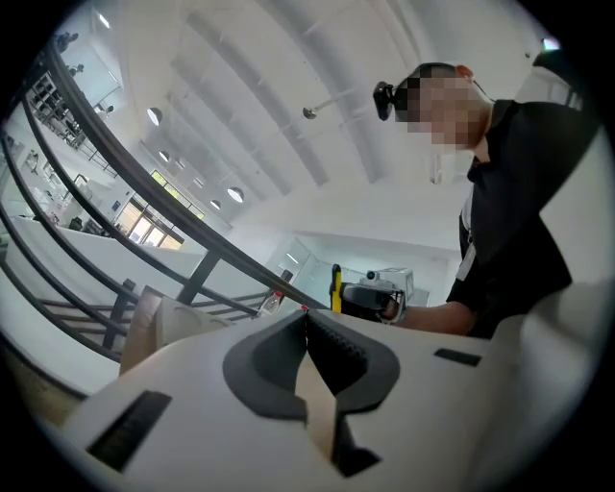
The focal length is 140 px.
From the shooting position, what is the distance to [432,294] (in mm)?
2617

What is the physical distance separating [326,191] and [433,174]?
234.5cm

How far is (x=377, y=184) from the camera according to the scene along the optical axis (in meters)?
2.65

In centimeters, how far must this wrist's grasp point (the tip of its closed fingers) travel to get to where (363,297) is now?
9.3

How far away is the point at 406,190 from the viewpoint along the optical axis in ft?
7.08

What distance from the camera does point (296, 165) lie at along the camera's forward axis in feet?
11.94

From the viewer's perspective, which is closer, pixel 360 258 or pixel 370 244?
pixel 370 244

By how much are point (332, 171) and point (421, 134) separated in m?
2.11

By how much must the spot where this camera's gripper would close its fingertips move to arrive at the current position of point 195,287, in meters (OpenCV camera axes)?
(-0.465, 0.136, 0.393)

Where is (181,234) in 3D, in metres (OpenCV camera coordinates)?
(-5.907, -0.346, 5.631)

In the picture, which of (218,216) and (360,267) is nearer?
(360,267)

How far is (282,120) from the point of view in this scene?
8.625 ft

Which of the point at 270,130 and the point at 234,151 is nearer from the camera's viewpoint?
the point at 270,130

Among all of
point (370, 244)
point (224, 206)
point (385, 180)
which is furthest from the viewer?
point (224, 206)

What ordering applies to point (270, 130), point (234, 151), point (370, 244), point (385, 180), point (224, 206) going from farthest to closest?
point (224, 206) → point (234, 151) → point (270, 130) → point (385, 180) → point (370, 244)

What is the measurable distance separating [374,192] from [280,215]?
8.457 ft

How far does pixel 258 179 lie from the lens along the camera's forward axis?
184.23 inches

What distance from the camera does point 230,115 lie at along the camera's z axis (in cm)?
291.0

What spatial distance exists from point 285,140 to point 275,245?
8.782ft

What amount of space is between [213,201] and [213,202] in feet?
0.16

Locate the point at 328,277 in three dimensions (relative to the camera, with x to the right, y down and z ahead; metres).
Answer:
(0.705, 1.112, 4.498)

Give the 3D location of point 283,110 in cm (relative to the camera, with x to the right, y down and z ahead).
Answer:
(-46.3, -277.8, 242.6)

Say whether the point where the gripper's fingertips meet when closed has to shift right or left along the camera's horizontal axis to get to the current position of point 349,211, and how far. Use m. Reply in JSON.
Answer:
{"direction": "right", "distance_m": 0.815}

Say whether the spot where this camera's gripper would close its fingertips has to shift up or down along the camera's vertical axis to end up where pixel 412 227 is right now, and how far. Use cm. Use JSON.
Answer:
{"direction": "up", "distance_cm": 26.5}

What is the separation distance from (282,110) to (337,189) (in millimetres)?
2174

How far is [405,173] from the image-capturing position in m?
2.28

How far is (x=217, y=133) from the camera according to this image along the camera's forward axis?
3440 mm
